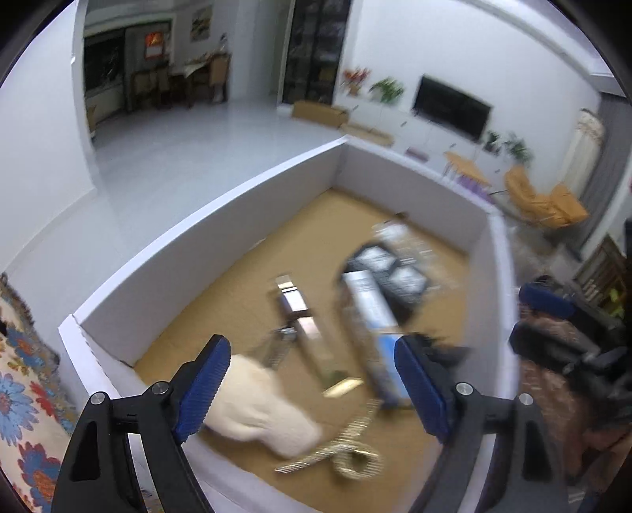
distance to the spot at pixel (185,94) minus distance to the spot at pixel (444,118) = 0.57 metres
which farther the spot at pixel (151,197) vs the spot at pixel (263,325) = the spot at pixel (151,197)
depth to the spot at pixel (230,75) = 2.67 metres
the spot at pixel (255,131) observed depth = 2.09 metres
